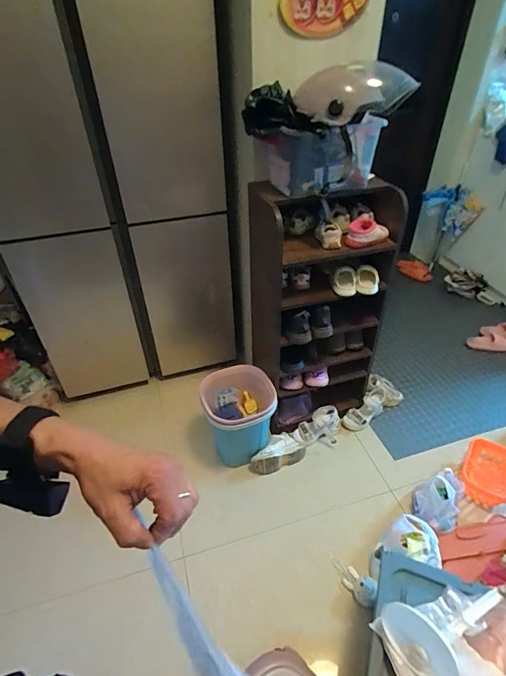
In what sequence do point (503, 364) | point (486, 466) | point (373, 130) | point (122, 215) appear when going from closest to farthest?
point (373, 130) → point (122, 215) → point (486, 466) → point (503, 364)

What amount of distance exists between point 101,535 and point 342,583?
83.4 centimetres

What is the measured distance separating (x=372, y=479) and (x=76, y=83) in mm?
1606

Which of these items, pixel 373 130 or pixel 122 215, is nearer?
pixel 373 130

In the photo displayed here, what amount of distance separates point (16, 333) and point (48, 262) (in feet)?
1.245

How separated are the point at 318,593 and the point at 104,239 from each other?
58.04 inches

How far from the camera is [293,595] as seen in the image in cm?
124.7

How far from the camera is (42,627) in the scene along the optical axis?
1.206 m

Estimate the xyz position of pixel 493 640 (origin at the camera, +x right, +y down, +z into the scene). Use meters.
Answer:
(0.486, 0.612, 0.767)

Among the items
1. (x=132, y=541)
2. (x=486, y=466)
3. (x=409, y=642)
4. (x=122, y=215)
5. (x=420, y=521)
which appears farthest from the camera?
(x=486, y=466)

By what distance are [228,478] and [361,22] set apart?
1678 millimetres

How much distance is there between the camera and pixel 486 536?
4.390 feet

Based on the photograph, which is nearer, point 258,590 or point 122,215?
point 258,590

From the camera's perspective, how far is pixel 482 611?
0.827 m

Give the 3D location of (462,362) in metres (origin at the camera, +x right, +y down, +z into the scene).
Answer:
(1.238, 0.147, 2.243)

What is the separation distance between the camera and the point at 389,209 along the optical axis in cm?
128.0

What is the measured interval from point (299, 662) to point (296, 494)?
22.69 inches

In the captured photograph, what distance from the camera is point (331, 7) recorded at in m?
1.155

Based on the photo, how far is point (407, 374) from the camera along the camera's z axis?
2.121 m

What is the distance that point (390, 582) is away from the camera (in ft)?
2.995

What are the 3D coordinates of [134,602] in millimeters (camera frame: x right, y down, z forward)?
(-392, 876, 1258)

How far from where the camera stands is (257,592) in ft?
4.143
